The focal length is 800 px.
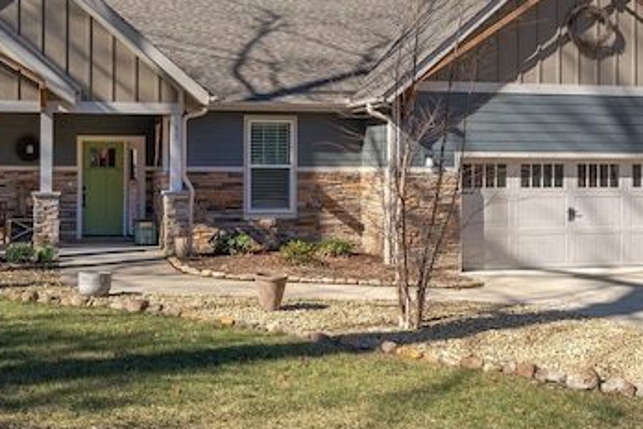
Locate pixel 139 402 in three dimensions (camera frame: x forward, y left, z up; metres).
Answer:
(6.27, 1.42, -1.46)

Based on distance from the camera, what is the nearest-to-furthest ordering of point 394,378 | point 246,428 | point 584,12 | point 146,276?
point 246,428 → point 394,378 → point 146,276 → point 584,12

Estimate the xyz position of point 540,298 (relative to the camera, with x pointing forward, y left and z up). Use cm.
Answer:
(1160, -301, -114)

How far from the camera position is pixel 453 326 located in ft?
30.8

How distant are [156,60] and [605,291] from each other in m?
7.79

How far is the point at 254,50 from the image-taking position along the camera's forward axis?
16.0m

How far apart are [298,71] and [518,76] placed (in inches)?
162

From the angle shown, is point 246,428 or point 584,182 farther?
point 584,182

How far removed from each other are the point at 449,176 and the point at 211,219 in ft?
14.1

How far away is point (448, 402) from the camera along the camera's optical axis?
6756 millimetres

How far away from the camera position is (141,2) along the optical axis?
17306 millimetres

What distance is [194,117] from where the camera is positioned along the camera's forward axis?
46.6 ft

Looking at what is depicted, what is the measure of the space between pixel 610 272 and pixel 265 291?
7230 mm

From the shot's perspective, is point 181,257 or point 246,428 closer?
point 246,428

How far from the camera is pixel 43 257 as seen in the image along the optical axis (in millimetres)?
12335

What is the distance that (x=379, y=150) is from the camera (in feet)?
47.3

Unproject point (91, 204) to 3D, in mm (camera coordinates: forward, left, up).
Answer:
(16003, 4692, 198)

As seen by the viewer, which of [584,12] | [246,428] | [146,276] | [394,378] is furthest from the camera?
[584,12]

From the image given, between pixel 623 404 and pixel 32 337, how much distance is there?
18.3 ft

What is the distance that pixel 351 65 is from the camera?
52.2ft

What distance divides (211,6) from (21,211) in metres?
6.37

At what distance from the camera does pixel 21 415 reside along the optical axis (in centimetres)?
579
